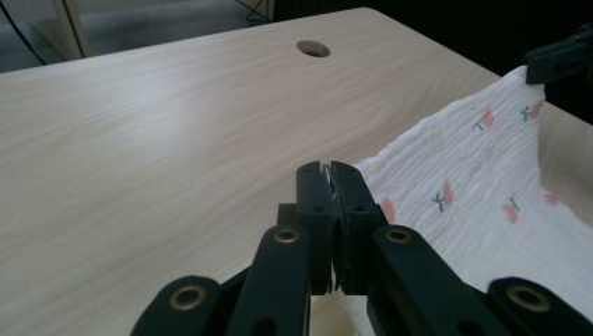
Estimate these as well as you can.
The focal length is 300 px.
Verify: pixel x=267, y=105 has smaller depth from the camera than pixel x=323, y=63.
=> Yes
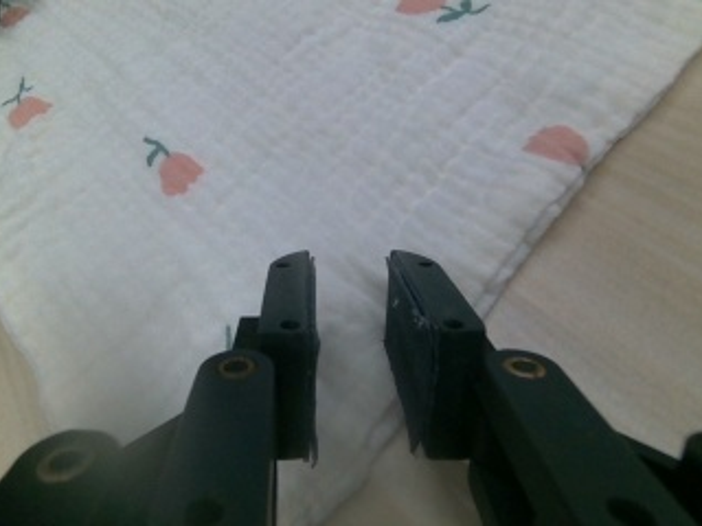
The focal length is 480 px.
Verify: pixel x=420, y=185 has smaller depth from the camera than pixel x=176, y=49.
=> Yes
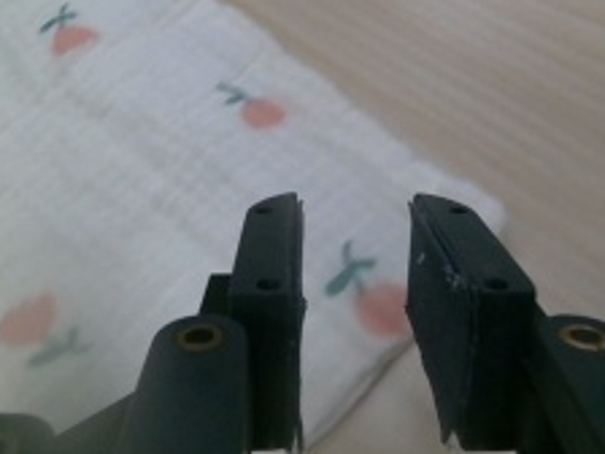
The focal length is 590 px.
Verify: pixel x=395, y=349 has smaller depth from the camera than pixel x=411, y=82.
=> Yes
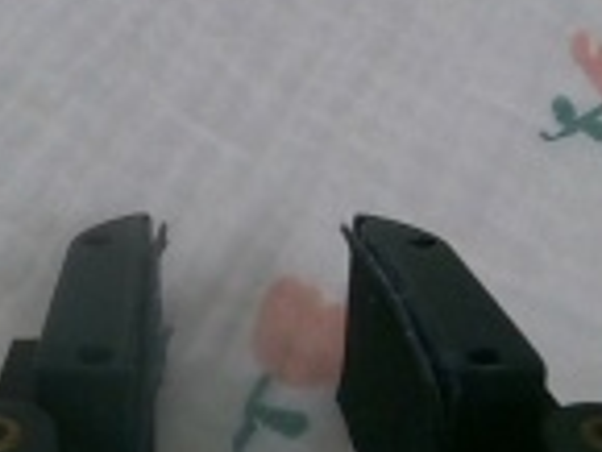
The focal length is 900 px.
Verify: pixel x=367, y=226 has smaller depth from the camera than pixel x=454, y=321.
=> No
